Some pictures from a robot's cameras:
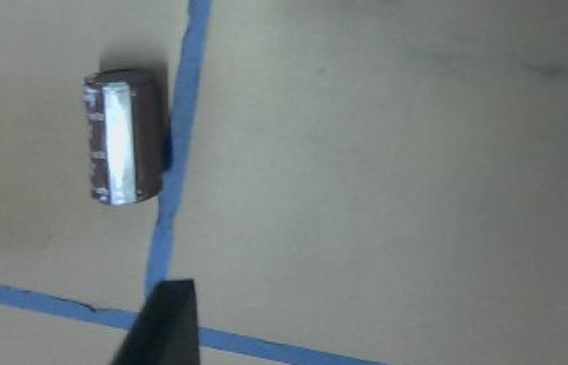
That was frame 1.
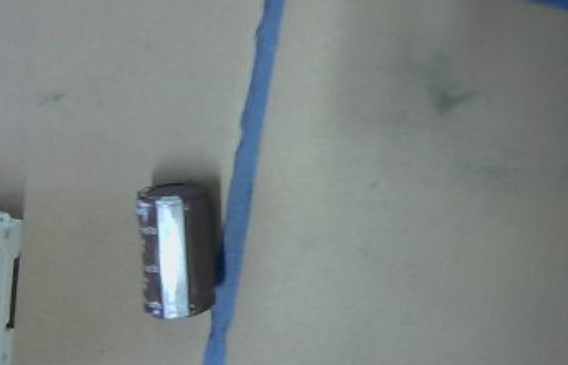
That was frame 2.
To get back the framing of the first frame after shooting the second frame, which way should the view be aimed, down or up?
down
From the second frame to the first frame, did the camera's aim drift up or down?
down
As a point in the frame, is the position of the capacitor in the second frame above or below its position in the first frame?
below
